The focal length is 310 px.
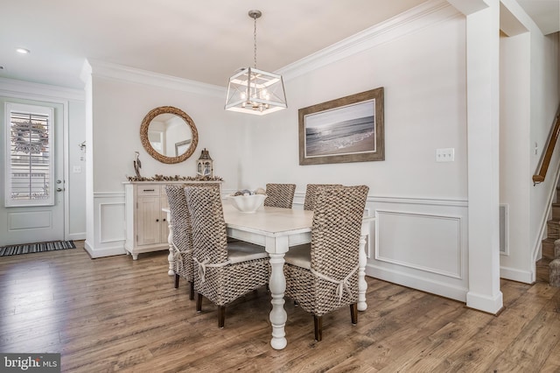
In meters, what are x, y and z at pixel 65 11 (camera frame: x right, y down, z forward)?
(-1.93, -1.57, 2.82)

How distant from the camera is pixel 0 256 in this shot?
413 cm

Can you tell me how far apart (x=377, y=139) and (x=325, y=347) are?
6.82 feet

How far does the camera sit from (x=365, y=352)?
71.1 inches

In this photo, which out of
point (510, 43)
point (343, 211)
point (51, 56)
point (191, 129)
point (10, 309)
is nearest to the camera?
point (343, 211)

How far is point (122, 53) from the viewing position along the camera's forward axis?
12.3ft

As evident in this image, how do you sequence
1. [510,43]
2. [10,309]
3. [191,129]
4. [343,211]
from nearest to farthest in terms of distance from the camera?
[343,211] < [10,309] < [510,43] < [191,129]

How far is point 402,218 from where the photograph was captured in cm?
302

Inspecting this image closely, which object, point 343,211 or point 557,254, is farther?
point 557,254

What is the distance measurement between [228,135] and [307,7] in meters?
2.83

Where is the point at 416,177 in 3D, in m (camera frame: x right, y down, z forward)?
(1.26, -0.08, 2.89)

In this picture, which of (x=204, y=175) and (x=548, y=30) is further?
(x=204, y=175)

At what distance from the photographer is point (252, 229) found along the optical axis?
193 centimetres

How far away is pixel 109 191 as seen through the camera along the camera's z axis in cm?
418

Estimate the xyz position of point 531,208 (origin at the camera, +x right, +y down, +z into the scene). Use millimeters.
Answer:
(2377, 211, 2961)

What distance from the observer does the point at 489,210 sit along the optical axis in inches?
91.2

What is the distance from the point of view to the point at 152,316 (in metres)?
2.32

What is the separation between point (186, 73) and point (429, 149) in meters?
3.36

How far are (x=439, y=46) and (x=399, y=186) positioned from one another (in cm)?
128

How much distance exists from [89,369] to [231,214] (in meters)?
1.37

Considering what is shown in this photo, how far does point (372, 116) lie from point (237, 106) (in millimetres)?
1402

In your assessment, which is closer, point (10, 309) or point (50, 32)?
point (10, 309)

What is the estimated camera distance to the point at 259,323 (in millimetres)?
2189
